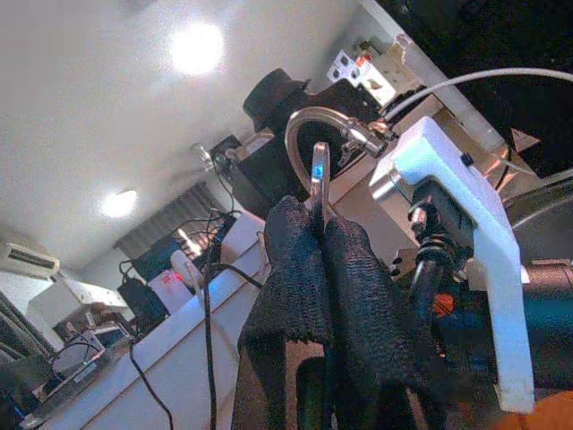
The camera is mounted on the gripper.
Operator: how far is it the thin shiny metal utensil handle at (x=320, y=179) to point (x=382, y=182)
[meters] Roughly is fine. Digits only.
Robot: 0.03
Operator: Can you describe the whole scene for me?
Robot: A tilted, upward-looking view of a cluttered indoor room, with dark fabric-covered gripper fingers in the middle and a shiny metal piece at their tips. A white bracket-like part and a curved metal tube are on the right, with other equipment behind. On the left are cables, a curtain and an air conditioner under a pale ceiling with lights on.
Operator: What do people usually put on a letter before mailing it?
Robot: A postage stamp.
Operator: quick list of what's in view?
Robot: Dark gripper fingers, a shiny metal piece, a curved metal tube, a white bracket-like part, black cables, a curtain, an air conditioner and ceiling lights.
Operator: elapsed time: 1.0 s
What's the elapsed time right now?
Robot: 1.0 s
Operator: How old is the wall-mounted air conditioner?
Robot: Can't tell from a photo.
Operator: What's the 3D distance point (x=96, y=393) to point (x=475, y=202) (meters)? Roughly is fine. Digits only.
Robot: 0.53
